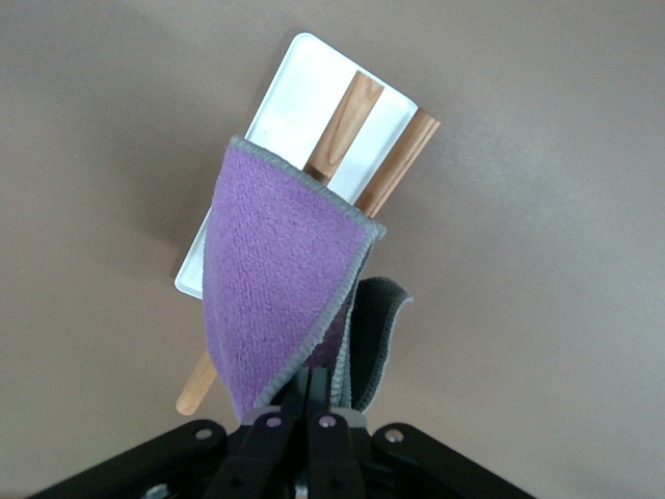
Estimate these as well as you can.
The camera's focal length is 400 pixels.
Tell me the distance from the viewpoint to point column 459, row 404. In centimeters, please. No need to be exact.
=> ~50 cm.
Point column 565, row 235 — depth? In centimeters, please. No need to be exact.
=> ~39 cm.
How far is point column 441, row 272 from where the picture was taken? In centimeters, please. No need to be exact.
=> ~39 cm.
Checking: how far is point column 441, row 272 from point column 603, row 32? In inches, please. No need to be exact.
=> ~9 in.
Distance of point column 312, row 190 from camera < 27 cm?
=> Yes.
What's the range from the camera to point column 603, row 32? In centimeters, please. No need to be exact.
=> ~30 cm.
